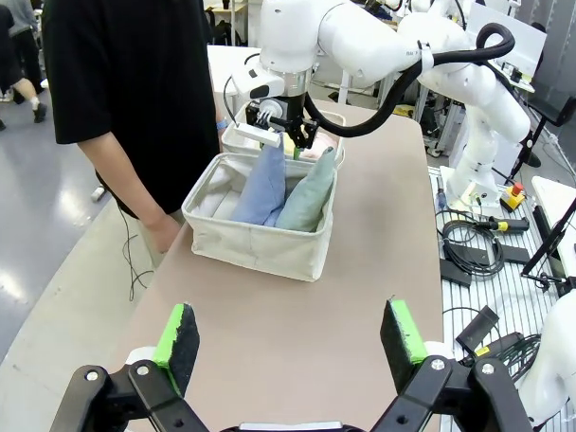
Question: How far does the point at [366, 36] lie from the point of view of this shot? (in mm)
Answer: 423

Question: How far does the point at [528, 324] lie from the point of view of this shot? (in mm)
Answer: 780

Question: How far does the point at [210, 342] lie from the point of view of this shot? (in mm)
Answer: 575

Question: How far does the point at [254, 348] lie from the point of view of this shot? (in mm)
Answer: 576

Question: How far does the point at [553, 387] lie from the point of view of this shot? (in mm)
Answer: 404

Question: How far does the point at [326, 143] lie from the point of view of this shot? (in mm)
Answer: 931

